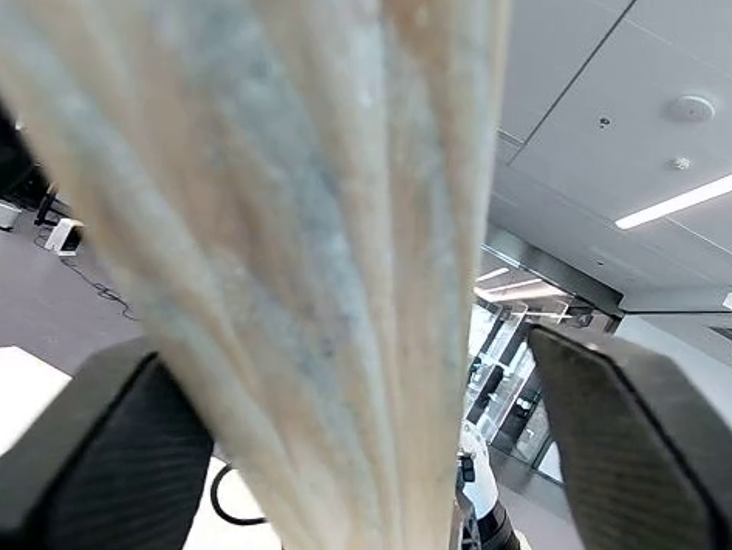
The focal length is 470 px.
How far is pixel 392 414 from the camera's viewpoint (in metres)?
0.07

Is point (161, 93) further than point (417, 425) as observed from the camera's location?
No

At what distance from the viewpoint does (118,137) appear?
0.169 feet

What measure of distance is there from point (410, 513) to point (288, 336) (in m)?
0.05

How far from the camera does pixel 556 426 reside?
0.08m

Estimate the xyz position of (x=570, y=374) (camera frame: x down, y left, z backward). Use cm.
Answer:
(1.6, -3.3, -7.3)

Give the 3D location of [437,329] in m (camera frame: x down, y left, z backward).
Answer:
(0.008, -0.010, -0.065)

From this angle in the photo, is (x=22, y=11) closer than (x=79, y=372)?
Yes

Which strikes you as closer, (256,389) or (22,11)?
(22,11)

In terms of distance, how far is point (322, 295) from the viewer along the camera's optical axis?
0.190ft

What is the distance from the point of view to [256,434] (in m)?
0.08

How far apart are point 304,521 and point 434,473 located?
27 millimetres

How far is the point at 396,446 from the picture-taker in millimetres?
79

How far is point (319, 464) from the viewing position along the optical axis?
0.08 meters

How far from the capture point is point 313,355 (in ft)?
0.21

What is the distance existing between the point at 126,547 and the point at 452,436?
0.06 metres

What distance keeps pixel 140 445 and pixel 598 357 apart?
6.7cm
